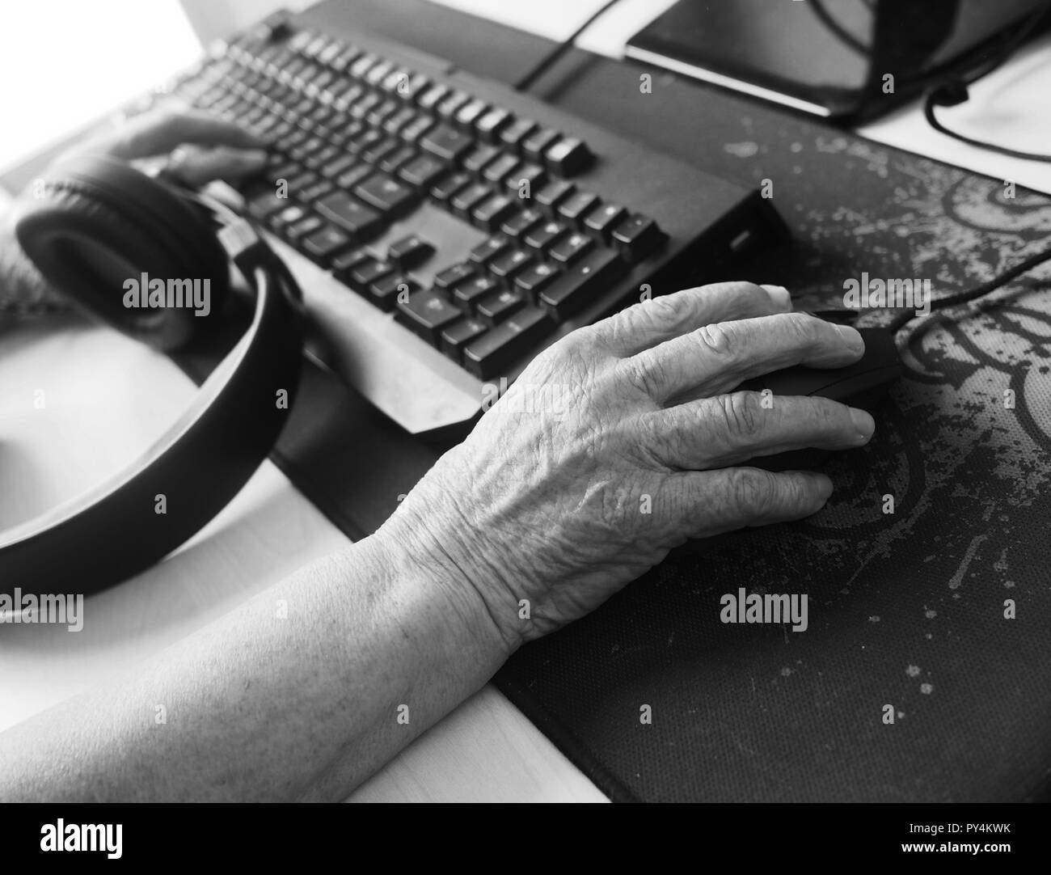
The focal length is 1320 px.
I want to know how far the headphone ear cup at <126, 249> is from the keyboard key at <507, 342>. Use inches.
6.2 in.

